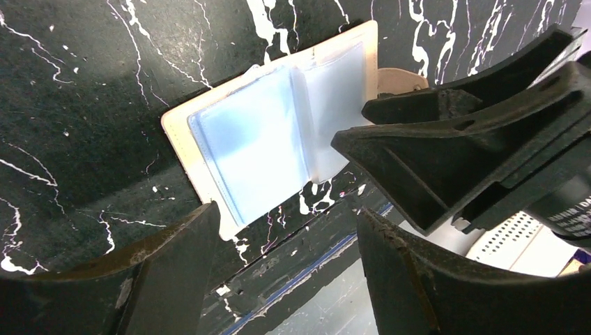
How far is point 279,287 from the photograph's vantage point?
30.6 centimetres

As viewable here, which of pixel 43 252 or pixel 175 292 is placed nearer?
pixel 175 292

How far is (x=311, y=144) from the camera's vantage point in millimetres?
218

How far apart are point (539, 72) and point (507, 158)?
2.95 inches

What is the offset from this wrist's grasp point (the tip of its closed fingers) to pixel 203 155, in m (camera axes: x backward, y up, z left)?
(-0.027, 0.027, 0.048)

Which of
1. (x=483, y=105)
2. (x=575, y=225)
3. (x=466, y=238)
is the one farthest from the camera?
(x=466, y=238)

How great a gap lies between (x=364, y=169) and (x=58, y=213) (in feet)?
0.557

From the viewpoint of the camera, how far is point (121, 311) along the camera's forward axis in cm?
6.4

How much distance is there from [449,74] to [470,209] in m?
0.201

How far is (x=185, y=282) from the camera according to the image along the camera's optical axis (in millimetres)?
102

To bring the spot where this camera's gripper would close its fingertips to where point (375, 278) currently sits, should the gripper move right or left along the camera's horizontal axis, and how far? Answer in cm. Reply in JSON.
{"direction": "right", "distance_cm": 3.4}

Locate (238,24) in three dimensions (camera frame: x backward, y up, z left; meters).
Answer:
(-0.159, 0.078, 0.027)

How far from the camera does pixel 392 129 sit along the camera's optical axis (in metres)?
0.169

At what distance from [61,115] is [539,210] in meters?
0.233

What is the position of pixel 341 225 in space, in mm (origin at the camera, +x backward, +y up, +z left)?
(-325, -59, -56)

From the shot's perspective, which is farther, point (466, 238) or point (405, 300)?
point (466, 238)

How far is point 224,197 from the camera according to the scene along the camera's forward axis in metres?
0.198

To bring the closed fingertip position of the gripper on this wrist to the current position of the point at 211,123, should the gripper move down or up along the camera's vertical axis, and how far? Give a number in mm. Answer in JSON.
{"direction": "up", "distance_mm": 44}

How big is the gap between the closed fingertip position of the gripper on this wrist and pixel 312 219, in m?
0.142

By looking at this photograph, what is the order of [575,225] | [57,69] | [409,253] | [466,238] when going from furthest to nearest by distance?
[466,238], [575,225], [57,69], [409,253]

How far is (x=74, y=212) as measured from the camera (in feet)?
0.503

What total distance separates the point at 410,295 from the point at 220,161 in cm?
13.4

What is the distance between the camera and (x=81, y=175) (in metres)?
0.148

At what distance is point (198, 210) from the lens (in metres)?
0.126

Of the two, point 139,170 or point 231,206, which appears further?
point 231,206

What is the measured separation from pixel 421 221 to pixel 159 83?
0.159 metres

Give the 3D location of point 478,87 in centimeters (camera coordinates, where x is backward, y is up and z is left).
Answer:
(-18.4, 5.1, -11.6)
